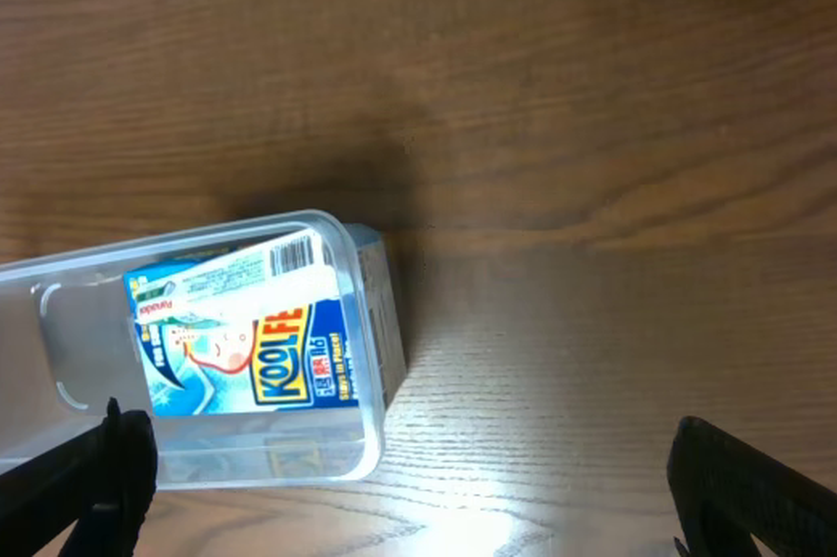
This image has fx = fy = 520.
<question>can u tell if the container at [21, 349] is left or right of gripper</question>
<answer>Left</answer>
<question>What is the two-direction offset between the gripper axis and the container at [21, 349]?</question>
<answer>31.6 centimeters to the left, 16.2 centimeters down</answer>
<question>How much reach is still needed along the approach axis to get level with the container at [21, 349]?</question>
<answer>27.6 centimeters</answer>
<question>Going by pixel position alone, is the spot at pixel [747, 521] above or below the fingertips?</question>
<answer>Below</answer>
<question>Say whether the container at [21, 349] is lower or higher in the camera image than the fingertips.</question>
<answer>Higher</answer>
